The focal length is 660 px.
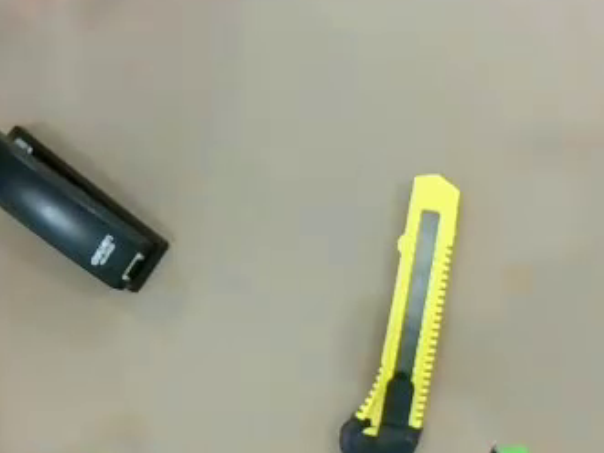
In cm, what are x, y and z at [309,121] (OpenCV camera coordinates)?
(0.4, -5.5, 34.4)

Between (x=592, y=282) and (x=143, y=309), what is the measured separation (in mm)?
240

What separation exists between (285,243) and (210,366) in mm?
78

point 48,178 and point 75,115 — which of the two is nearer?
point 48,178

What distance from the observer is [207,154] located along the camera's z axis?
1.170ft

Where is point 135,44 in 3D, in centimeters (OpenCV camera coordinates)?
(-9.7, -10.8, 37.3)

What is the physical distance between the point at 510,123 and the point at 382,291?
107 millimetres

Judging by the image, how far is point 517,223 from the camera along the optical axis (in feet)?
1.035

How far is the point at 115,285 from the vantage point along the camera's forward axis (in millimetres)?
334

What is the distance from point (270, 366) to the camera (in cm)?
34.0

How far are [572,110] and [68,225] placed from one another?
26.3 centimetres

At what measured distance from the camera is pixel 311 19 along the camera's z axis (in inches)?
13.72

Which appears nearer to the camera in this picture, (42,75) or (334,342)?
(334,342)

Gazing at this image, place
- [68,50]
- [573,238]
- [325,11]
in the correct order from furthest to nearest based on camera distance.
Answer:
[68,50] > [325,11] > [573,238]

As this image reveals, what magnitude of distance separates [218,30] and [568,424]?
0.283 metres

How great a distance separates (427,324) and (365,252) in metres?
0.048

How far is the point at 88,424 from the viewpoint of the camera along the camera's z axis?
0.365 m

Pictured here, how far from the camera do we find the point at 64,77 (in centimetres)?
38.3

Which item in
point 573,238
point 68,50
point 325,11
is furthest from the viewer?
point 68,50

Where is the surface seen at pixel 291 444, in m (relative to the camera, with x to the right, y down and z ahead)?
(-0.006, 0.115, 0.335)

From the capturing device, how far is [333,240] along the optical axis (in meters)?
0.337

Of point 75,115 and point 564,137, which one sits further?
point 75,115

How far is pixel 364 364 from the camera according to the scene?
1.079 feet
